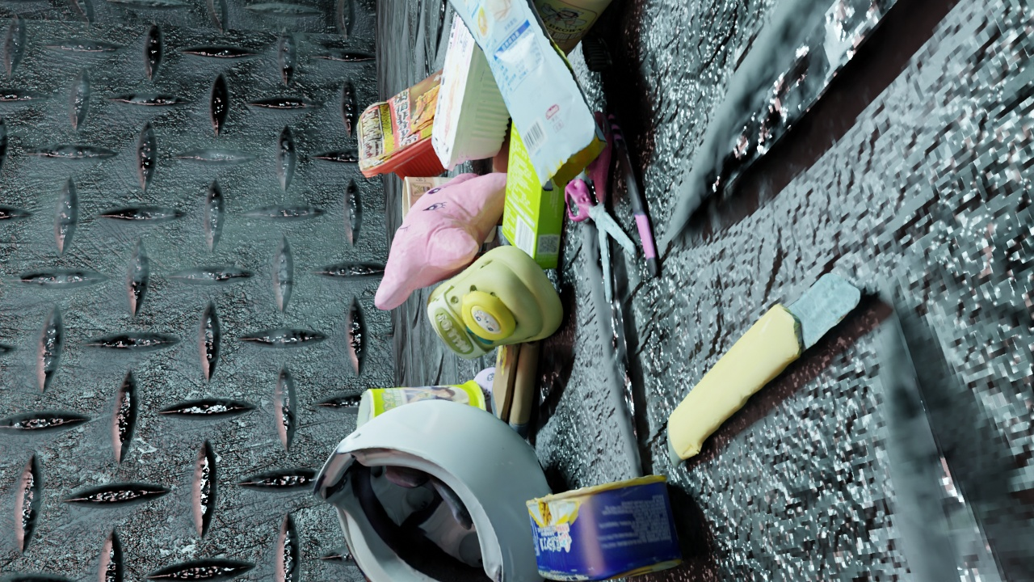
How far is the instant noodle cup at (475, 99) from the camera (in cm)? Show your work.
Edge pixels: (469, 30), (444, 168)
Actual span parallel to the image plane ≈ 14.4 cm
Span in pixels = √((469 - 444)² + (168 - 30)²) = 140 px
Focal length ≈ 740 px
Distance = focal length × actual span / span in pixels = 740 × 14.4 / 140 = 76.1 cm
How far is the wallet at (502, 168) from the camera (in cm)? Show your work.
Edge pixels: (511, 121), (499, 225)
Actual span parallel to the image plane ≈ 10.8 cm
Span in pixels = √((511 - 499)² + (225 - 121)²) = 105 px
Distance = focal length × actual span / span in pixels = 740 × 10.8 / 105 = 76.1 cm
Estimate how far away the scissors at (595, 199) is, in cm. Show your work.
Edge pixels: (598, 112), (611, 301)
Actual span parallel to the image plane ≈ 13.5 cm
Span in pixels = √((611 - 598)² + (301 - 112)²) = 189 px
Distance = focal length × actual span / span in pixels = 740 × 13.5 / 189 = 52.9 cm
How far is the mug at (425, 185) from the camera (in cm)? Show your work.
Edge pixels: (401, 197), (497, 228)
Actual span parallel to the image plane ≈ 12.0 cm
Span in pixels = √((497 - 401)² + (228 - 197)²) = 101 px
Distance = focal length × actual span / span in pixels = 740 × 12.0 / 101 = 87.9 cm
